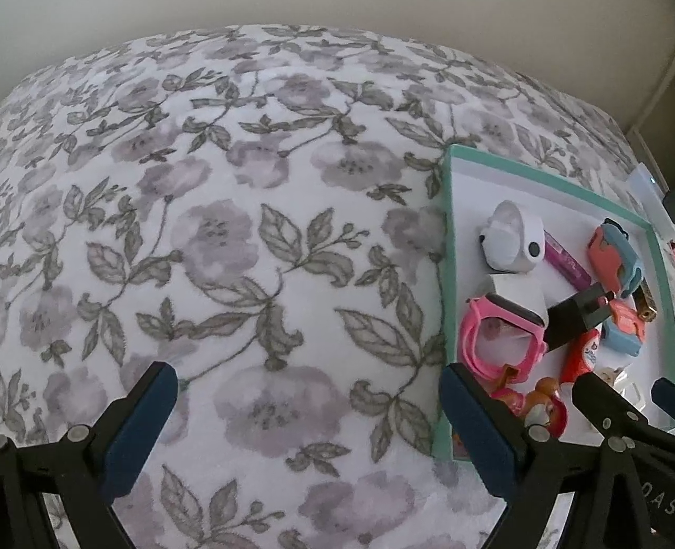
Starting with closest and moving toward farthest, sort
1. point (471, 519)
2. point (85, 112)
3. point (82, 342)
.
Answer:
point (471, 519), point (82, 342), point (85, 112)

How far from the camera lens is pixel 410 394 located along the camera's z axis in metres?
0.188

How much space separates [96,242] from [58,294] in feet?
0.185

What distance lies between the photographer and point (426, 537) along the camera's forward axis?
14.8 cm

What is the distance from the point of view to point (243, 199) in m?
0.238

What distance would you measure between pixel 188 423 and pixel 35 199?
298 mm

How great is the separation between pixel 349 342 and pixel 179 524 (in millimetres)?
164

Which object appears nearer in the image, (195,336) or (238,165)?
(195,336)

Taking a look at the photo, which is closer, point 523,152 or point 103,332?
point 103,332

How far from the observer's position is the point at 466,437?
86 millimetres

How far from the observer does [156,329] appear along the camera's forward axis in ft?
0.625

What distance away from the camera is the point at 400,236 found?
9.21 inches

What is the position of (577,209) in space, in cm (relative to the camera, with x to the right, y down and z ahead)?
(25.2, -6.6, 26.2)

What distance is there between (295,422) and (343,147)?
22.0cm

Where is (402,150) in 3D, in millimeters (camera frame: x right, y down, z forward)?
(60, -111, 271)

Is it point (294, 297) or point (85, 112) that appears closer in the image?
point (294, 297)

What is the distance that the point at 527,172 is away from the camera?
24.4cm

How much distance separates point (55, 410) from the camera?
154 millimetres

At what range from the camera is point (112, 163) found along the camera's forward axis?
249 mm

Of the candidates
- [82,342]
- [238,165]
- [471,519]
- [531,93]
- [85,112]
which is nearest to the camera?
[471,519]

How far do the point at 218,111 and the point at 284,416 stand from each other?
0.930ft

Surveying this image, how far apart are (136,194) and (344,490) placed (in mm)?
277

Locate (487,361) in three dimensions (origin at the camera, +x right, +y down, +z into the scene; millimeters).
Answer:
(102, 58, 197)
